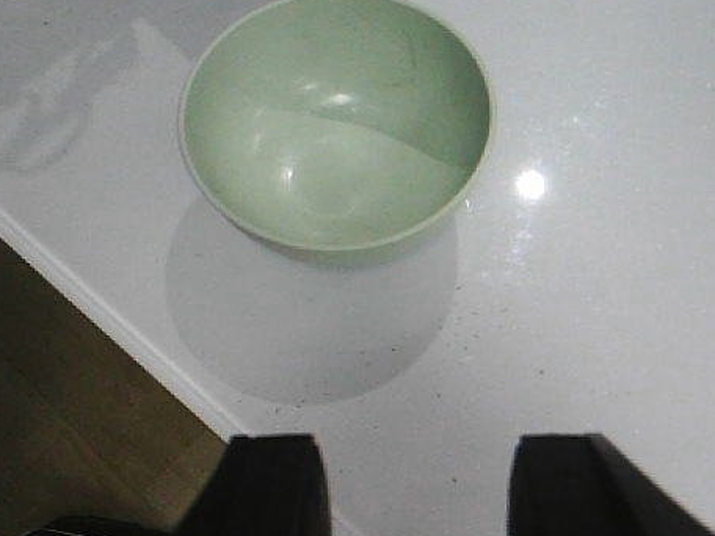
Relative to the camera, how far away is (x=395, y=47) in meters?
0.365

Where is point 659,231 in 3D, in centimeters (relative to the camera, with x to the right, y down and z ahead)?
(14.7, -1.8, 37.0)

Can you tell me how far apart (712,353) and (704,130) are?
0.404 feet

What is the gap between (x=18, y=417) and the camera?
116.2 cm

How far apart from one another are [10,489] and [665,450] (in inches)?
40.66

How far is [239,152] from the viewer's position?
0.358 meters

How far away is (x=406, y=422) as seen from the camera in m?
0.333

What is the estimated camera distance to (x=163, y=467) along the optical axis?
1.120 m

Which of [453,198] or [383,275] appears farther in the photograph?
[383,275]

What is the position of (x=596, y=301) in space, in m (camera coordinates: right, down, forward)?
(0.112, 0.016, 0.355)

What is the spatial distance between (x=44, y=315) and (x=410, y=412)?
1030mm

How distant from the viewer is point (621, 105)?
40.4 centimetres

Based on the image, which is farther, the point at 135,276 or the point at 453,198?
the point at 135,276

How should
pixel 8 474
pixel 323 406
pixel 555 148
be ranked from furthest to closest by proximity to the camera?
pixel 8 474 > pixel 555 148 > pixel 323 406

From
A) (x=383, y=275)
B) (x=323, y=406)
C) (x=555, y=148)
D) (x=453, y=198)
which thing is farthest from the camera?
(x=555, y=148)

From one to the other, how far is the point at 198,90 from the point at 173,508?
34.95 inches

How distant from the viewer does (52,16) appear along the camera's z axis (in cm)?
43.9

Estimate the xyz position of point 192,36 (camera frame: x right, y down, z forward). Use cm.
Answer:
(-8.9, -12.5, 43.0)

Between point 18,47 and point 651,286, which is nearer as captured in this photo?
point 651,286

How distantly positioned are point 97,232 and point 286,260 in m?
0.091

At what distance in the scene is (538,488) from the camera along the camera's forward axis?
0.311 ft

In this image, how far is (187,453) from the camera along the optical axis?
112.7 cm

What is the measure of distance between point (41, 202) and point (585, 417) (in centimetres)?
27.6
